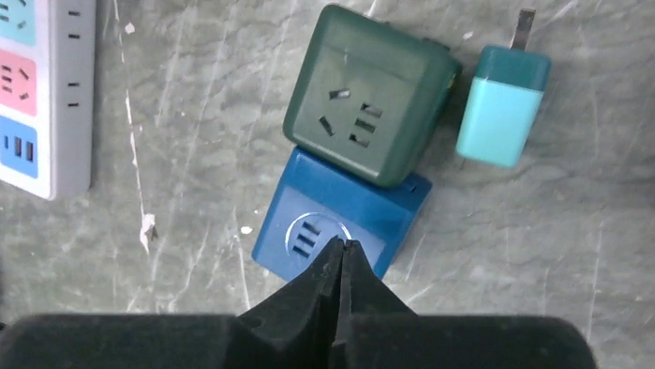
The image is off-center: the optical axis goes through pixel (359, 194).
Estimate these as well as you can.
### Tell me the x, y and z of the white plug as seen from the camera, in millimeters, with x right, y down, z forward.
(-195, -94, 235)

